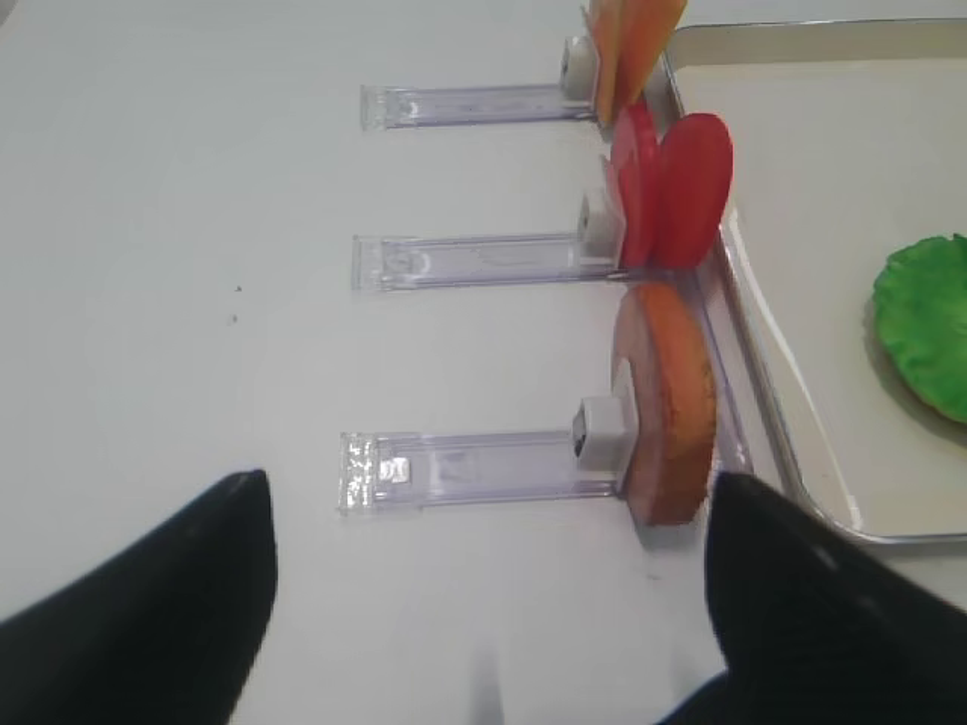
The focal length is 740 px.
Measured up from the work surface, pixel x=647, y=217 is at 5.9 cm.
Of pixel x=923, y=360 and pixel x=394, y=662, pixel x=394, y=662 is lower.
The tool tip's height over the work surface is 20.0 cm.
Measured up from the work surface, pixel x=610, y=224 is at 3.4 cm.
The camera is 31.5 cm above the work surface.
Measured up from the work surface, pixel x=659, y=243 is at 3.9 cm.
